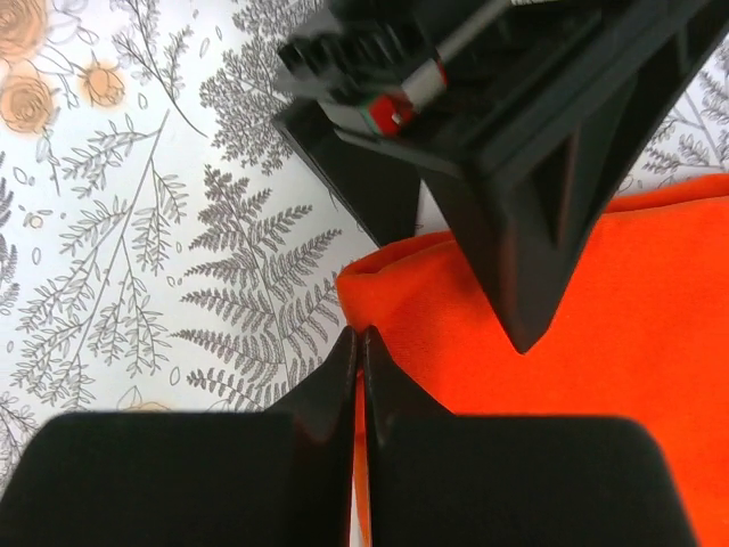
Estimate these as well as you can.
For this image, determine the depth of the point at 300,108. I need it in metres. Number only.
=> 0.167
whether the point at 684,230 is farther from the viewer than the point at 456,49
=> Yep
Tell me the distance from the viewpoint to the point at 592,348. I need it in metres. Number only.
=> 0.190
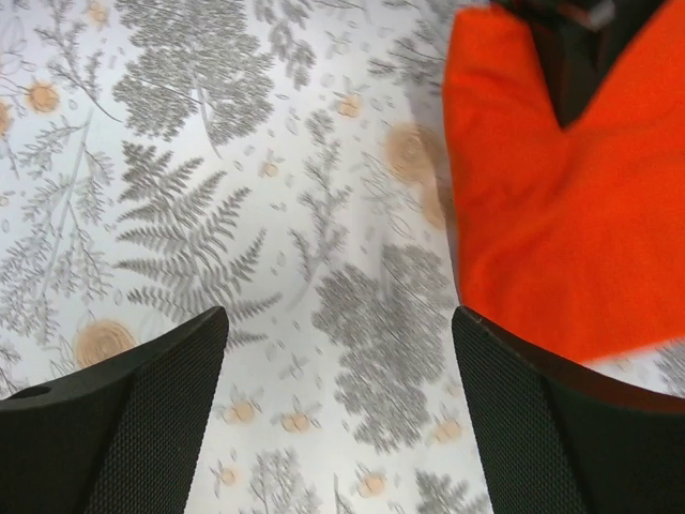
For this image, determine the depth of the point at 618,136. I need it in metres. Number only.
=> 0.249
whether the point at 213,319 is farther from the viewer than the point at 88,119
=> Nope
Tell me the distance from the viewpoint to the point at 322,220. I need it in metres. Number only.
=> 0.273
